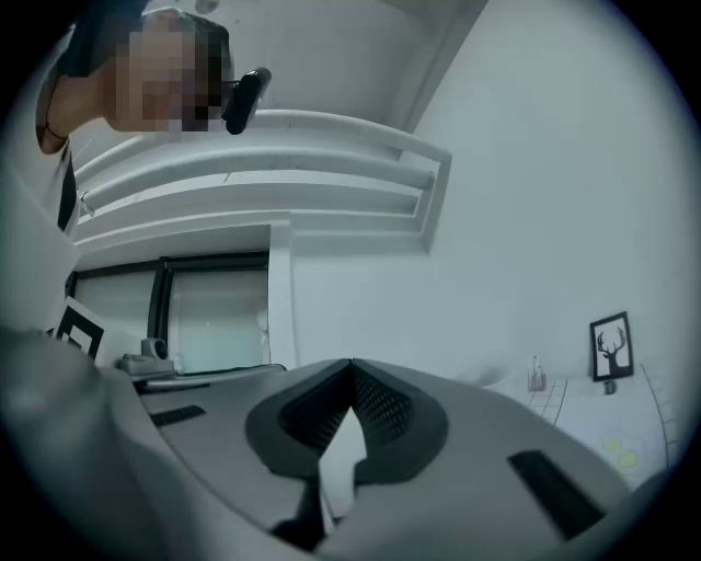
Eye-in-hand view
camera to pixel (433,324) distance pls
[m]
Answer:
0.922 m.
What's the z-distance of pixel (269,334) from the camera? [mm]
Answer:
629 mm.
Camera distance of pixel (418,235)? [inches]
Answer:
45.5 in.
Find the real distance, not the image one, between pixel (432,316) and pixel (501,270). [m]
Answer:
0.471 m.
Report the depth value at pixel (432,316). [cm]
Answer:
94.1 cm.
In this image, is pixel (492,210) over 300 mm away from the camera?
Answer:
Yep.
